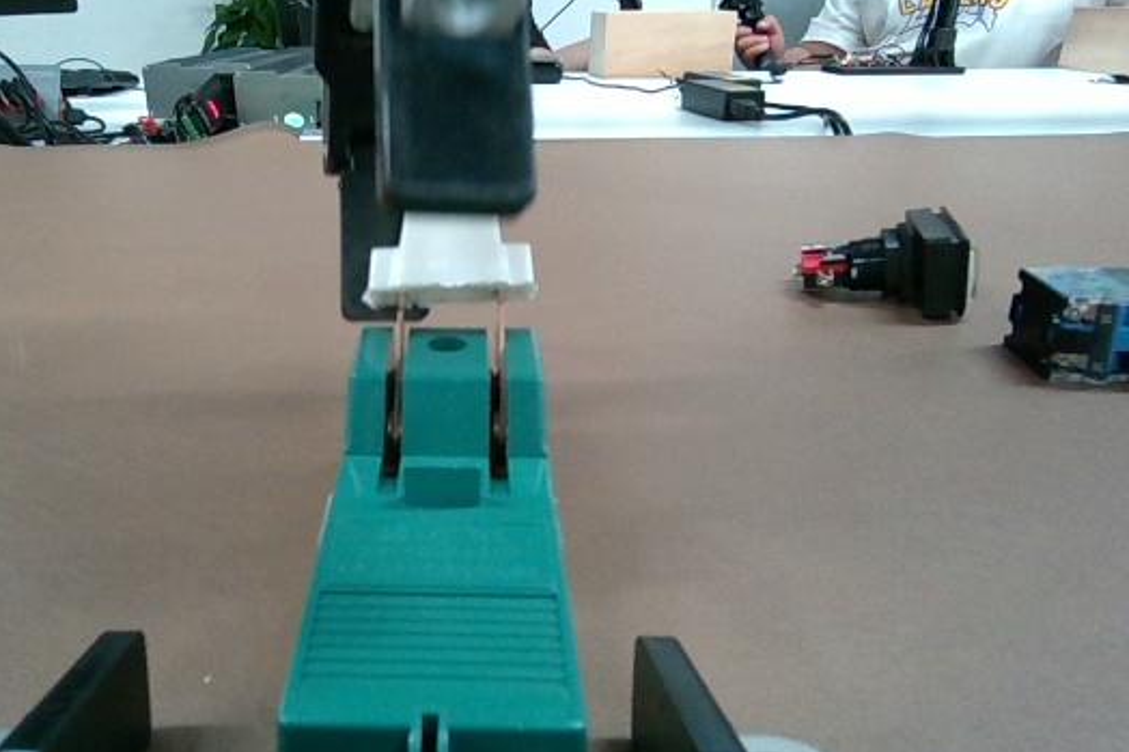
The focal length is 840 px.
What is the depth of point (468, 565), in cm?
14.3
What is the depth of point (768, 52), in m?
1.329
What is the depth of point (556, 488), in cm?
22.2
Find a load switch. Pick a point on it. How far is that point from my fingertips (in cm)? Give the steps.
Where the fingertips would meet: at (393, 684), depth: about 16.4 cm
Load switch: at (431, 641), depth: about 12.8 cm
Ahead = object depth - fingertip depth = 12.8 - 16.4 = -3.6 cm
Right of the fingertips: about 0.8 cm
Down from the fingertips: about -2.0 cm
Total distance = sqrt(ahead^2 + right^2 + down^2) = sqrt((-3.6)^2 + 0.8^2 + (-2.0)^2) = 4.2 cm
